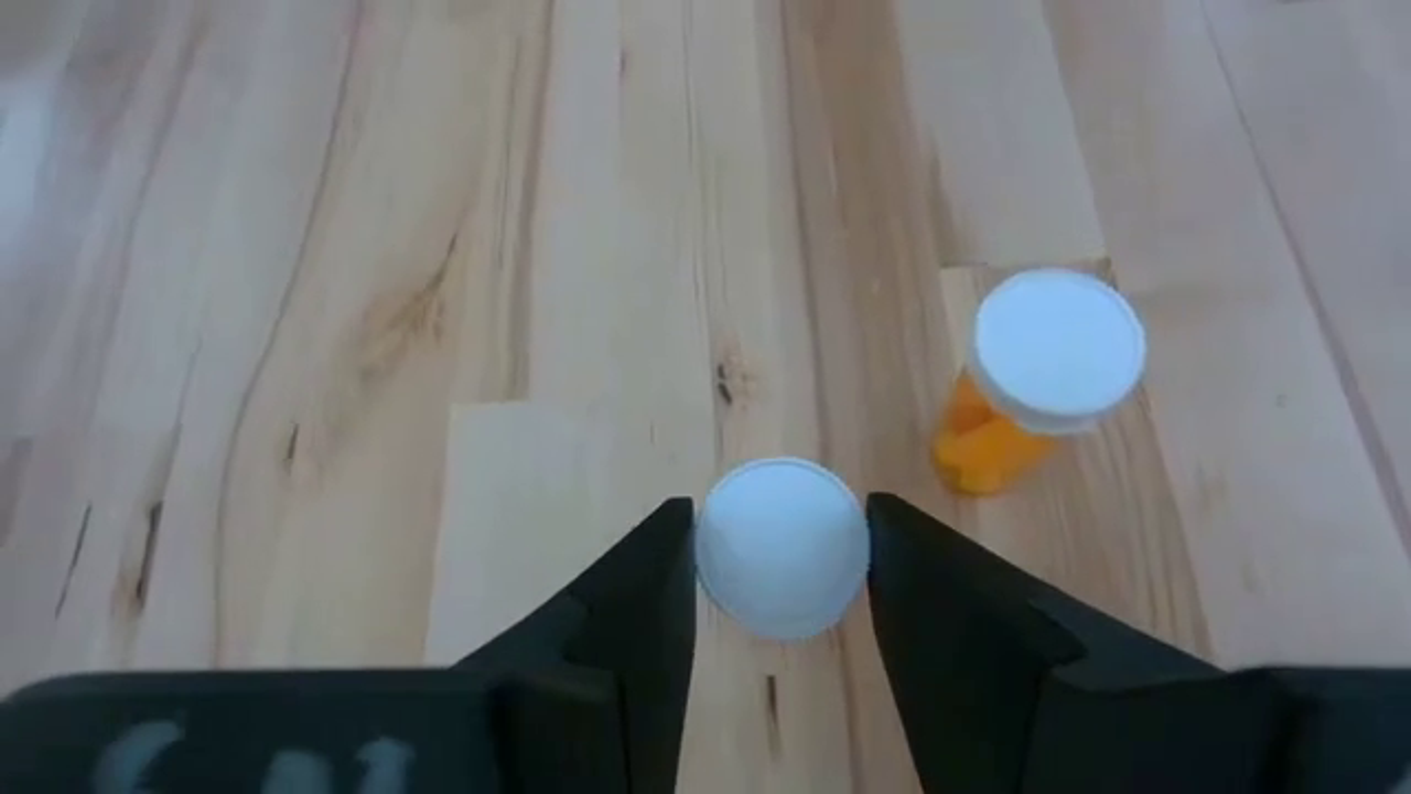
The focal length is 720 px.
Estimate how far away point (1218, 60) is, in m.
0.20
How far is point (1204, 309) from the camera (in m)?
0.17
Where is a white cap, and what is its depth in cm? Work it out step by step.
Position in the image: (781, 521)
Edges: (782, 459), (782, 638)
Apparent size = 638 - 459 = 179 px
True size ~ 2.6 cm
Distance from the camera = focal length * true size / apparent size = 720 * 2.6 / 179 = 10.5 cm
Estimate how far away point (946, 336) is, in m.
0.18
